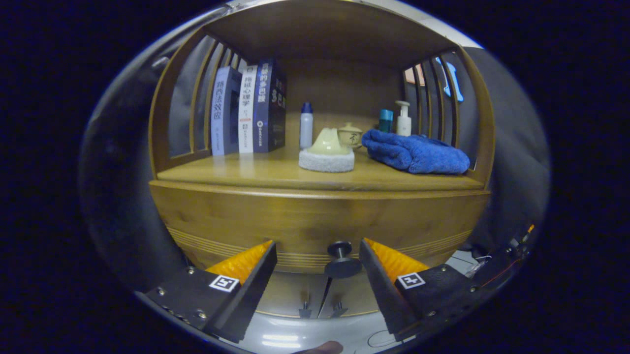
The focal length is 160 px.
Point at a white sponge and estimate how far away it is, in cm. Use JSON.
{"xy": [327, 160], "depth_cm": 18.9}
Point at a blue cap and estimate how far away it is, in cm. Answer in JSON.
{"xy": [306, 107], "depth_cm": 35.6}
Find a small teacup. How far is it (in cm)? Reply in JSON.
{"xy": [350, 135], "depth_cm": 37.2}
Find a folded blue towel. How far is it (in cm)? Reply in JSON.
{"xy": [416, 152], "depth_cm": 19.1}
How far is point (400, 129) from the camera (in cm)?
39.9
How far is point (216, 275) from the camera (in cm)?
6.7
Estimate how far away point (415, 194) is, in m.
0.155
